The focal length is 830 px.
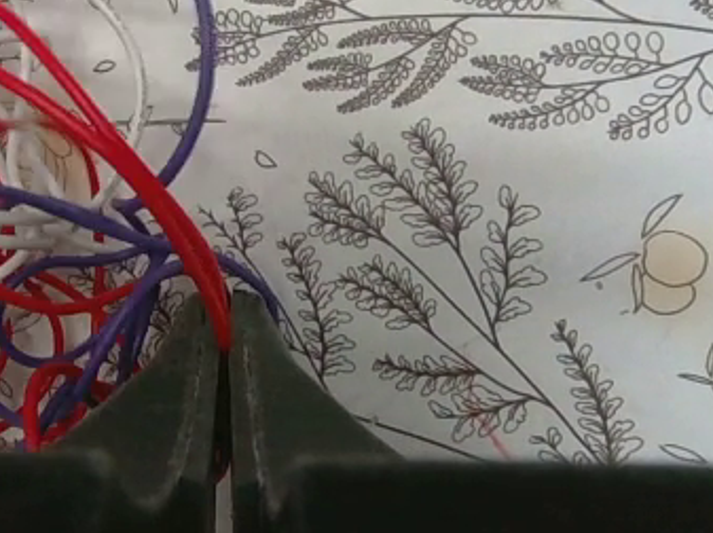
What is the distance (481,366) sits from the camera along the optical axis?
0.15 m

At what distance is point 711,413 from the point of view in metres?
0.14

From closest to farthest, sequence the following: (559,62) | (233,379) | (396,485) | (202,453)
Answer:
(396,485) < (202,453) < (233,379) < (559,62)

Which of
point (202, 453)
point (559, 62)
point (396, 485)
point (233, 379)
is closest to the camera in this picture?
point (396, 485)

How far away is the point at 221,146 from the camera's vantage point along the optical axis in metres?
0.15

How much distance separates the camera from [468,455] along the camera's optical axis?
0.15 meters

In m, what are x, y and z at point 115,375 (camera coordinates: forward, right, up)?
(0.155, -0.046, -0.021)

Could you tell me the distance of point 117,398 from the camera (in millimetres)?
95

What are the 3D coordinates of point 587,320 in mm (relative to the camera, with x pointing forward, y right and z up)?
(143, 37, -9)

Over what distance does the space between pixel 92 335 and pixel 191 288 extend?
0.02 meters

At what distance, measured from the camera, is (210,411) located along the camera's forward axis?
0.307ft

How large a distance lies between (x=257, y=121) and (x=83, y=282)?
0.149ft

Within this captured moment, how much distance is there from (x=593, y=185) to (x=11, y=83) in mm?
95

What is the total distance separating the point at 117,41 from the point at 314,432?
0.308 ft

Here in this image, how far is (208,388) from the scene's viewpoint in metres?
0.10

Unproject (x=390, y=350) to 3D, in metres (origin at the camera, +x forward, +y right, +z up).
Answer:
(0.149, 0.005, -0.014)

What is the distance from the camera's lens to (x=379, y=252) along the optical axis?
14.7 centimetres

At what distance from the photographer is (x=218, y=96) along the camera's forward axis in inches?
5.79

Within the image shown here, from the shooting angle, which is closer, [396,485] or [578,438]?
[396,485]

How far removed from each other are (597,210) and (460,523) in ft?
0.37

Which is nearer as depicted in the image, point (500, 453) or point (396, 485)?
point (396, 485)
